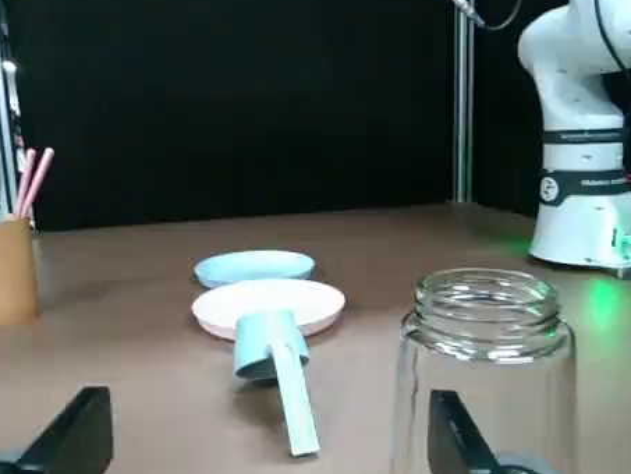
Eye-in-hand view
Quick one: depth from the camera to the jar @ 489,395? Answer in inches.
Roughly 7.9in.

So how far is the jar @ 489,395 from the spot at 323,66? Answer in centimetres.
Roughly 125.6cm.

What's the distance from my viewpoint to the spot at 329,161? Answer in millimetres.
Roughly 1407mm.

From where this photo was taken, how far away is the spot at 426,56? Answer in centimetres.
Roughly 141.6cm.

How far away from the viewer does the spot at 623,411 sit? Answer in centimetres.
Roughly 43.7cm.

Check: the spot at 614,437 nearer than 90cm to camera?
Yes.

